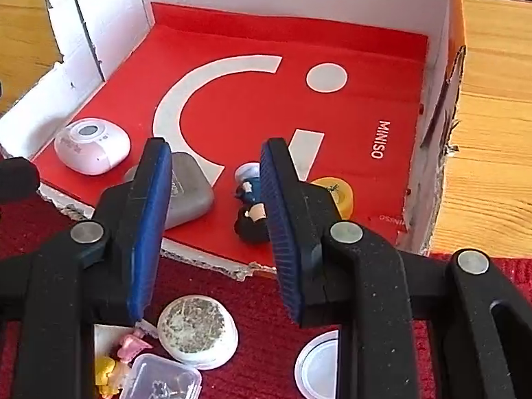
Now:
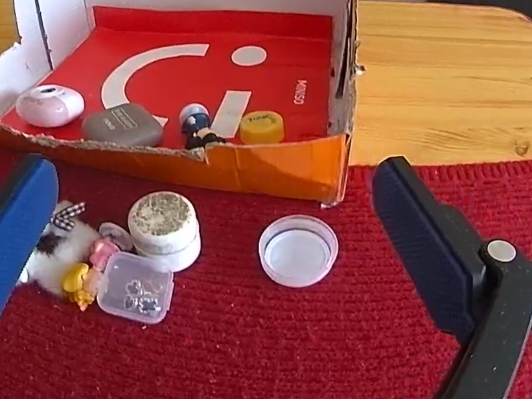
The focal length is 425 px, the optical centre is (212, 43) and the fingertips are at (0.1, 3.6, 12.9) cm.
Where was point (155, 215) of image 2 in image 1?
[186, 327]
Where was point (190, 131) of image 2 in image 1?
[244, 200]
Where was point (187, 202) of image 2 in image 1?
[222, 313]
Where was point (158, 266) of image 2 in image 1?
[187, 369]
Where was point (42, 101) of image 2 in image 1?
[81, 147]
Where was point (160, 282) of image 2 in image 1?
[188, 383]
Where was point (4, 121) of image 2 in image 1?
[40, 165]
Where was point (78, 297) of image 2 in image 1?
[102, 391]
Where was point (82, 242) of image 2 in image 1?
[112, 332]
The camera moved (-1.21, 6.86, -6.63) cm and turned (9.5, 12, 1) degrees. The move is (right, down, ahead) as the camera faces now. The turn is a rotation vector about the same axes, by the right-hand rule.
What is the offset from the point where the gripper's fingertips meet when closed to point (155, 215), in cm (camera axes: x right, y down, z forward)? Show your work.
In image 1: (186, 327)
Lens distortion: too large to triangulate
Depth ≈ 19.9 cm
Right of the camera ≈ -2.8 cm
Down from the camera ≈ 8.7 cm
Offset = (right, down, depth) - fingertips = (-2.8, 8.7, 19.9) - (0.1, 3.6, 12.9) = (-2.9, 5.1, 7.0) cm
If I closed now, would that point be between the fingertips? no
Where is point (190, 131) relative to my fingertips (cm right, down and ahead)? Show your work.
In image 1: (244, 200)
Lens distortion: small
Without the rotation = (244, 200) rotated by (-9.5, -12, -1) degrees = (157, 288)
Disparity in y = 288 - 131 = 157 px
Pixels from centre = 288 - 43 = 245 px
Depth = (focal length · move down - pixels from centre · move ahead) / disparity = (425 · 6.86 - 245 · (-6.63)) / 157 = (2915.5 - (-1624.35)) / 157 = 4539.85 / 157 = 28.9 cm
Right of the camera = (x - centre x) · depth / focal length = (190 - 212) · 28.9 / 425 = -1.5 cm
Down from the camera = (y - centre y) · depth / focal length = (131 - 43) · 28.9 / 425 = 6.0 cm
Offset = (right, down, depth) - fingertips = (-1.5, 6.0, 28.9) - (0.1, 3.6, 12.9) = (-1.6, 2.4, 16.0) cm
If I closed now, would that point be between the fingertips? no
